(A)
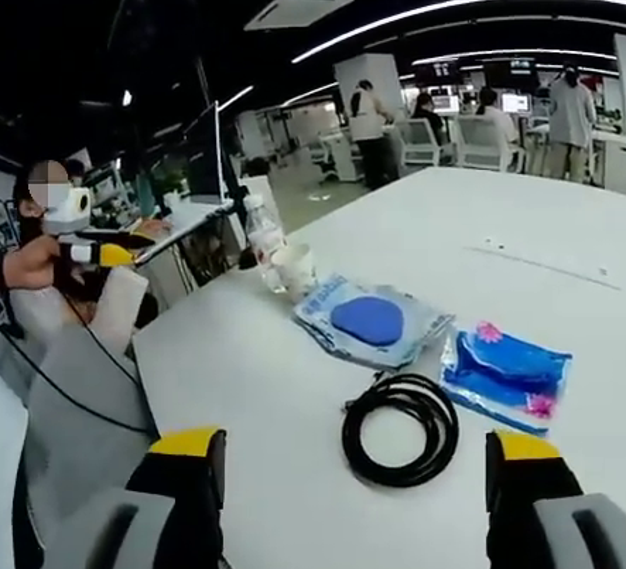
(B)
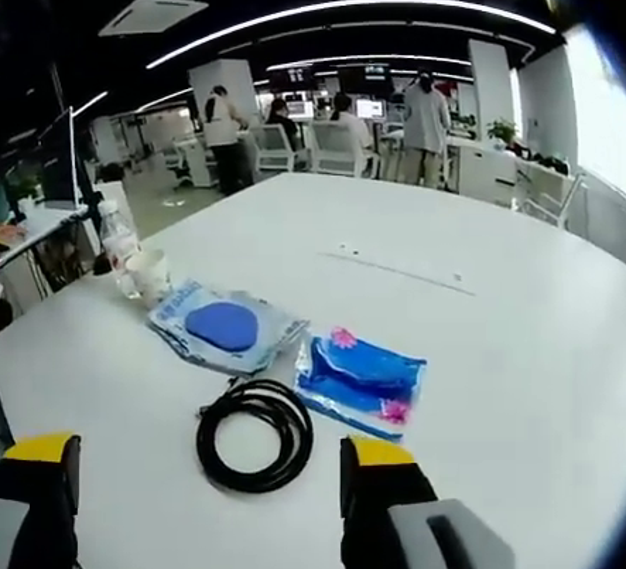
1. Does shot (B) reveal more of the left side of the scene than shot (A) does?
no
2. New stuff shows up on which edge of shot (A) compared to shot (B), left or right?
left
